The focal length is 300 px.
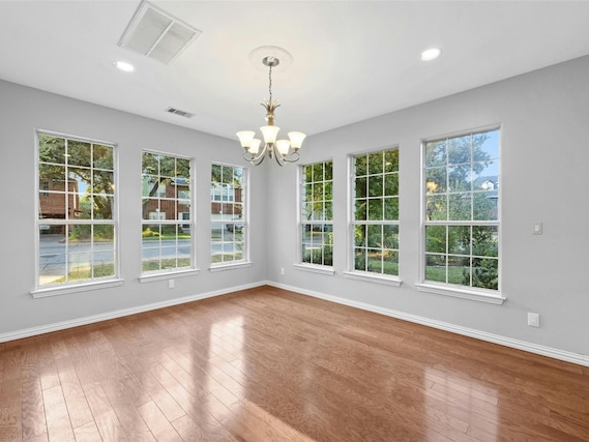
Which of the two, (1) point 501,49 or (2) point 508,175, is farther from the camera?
(2) point 508,175

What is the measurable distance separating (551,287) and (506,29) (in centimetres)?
236

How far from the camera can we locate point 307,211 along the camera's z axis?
5.29m

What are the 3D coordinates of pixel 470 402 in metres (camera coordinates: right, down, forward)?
(1.27, 1.31, 2.14)

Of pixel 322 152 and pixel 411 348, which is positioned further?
pixel 322 152

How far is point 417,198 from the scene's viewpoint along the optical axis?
12.5 feet

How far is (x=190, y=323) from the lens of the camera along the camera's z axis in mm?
3731

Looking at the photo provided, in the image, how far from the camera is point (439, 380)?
242 centimetres

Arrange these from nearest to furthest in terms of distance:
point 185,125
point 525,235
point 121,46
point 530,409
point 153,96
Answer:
1. point 530,409
2. point 121,46
3. point 525,235
4. point 153,96
5. point 185,125

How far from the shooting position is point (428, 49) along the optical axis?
101 inches

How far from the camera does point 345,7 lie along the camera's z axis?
209 cm

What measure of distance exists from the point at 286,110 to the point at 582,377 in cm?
403

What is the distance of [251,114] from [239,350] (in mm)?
2986

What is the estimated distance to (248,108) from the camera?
12.7ft

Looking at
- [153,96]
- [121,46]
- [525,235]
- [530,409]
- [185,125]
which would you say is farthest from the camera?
[185,125]

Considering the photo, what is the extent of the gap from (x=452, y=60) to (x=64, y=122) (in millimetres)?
4326

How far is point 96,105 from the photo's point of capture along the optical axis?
3806 mm

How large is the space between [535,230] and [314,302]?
117 inches

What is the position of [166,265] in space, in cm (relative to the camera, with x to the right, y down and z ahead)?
(-197, 68, 456)

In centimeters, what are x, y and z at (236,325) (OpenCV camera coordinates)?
(-72, 129, 366)

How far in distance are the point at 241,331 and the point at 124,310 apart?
1.79 meters

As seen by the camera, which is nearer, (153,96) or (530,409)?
(530,409)

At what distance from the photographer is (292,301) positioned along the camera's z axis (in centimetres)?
472
